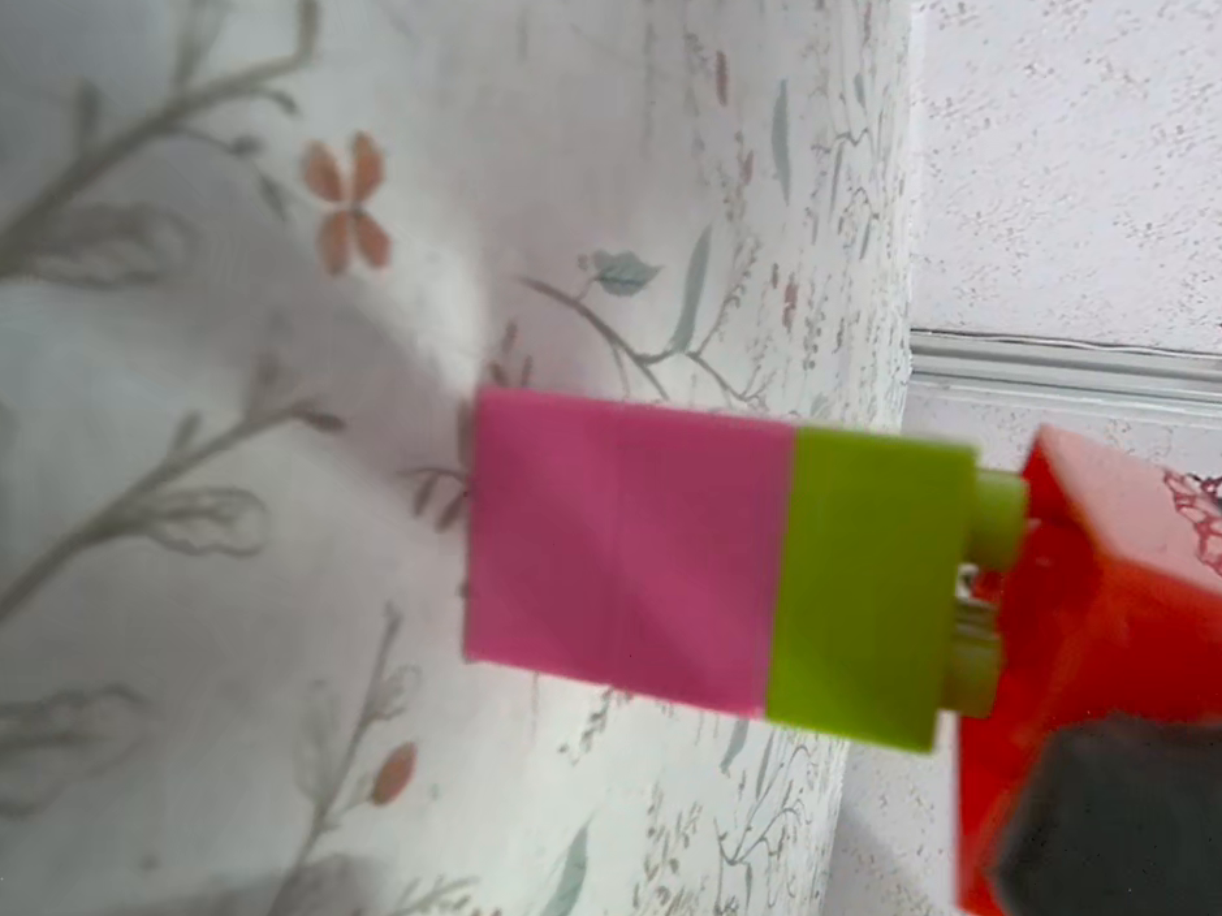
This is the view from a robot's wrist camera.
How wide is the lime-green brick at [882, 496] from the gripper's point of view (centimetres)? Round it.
2 centimetres
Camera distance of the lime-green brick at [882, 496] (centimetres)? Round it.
9 centimetres
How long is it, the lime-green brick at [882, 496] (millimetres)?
29 millimetres
